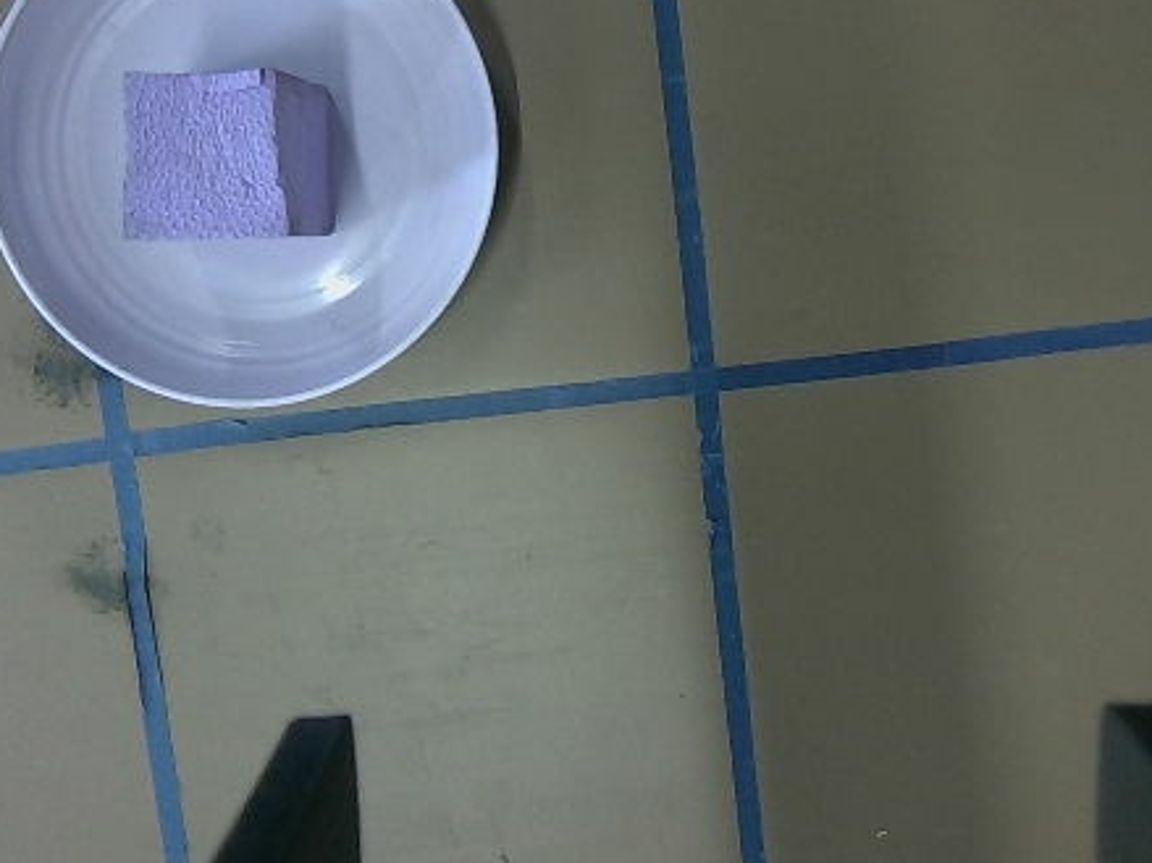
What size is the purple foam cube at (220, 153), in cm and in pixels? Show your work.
Physical size ≈ 7.4 cm
Opposite edges: (127, 153), (329, 153)
Size in pixels = 329 - 127 = 202 px
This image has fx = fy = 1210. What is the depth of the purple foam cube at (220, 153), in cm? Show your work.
Distance = focal length * physical size / size in pixels = 1210 * 7.4 / 202 = 44.3 cm
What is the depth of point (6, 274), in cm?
49.1
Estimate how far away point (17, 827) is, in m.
0.507
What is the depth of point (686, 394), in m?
0.491
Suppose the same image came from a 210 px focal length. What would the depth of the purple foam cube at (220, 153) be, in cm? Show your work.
Distance = focal length * physical size / size in pixels = 210 * 7.4 / 202 = 7.7 cm
